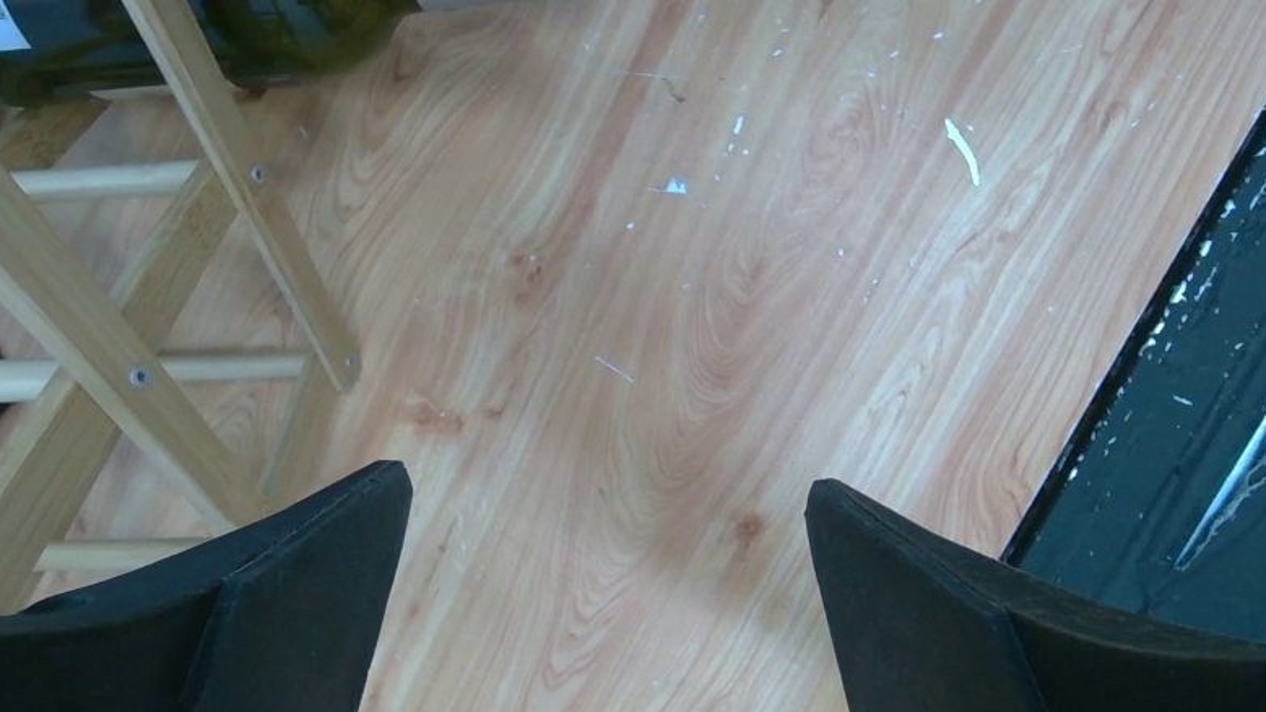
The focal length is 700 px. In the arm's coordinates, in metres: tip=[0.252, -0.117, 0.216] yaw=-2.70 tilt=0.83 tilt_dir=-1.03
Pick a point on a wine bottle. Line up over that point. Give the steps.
Wine bottle: pixel (25, 52)
Spot straight below the gripper: (655, 417)
Gap right in the picture: about -0.239 m
Gap up in the picture: about 0.142 m
Picture right, in the arm's axes = (cos(yaw), sin(yaw)) = (cos(-2.70), sin(-2.70)) = (-0.904, -0.427)
Picture up, in the arm's axes = (-sin(yaw), cos(yaw)) = (0.427, -0.904)
Move = gap right * picture right + gap up * picture up = -0.239 * (-0.904, -0.427) + 0.142 * (0.427, -0.904) = (0.277, -0.026) m
Target = tip + move = (0.252, -0.117) + (0.277, -0.026) = (0.529, -0.143) m
Length of the move = sqrt(0.277^2 + (-0.026)^2) = 0.278 m
Lined up already (within 0.02 m)? 0.278 >= 0.02, so no
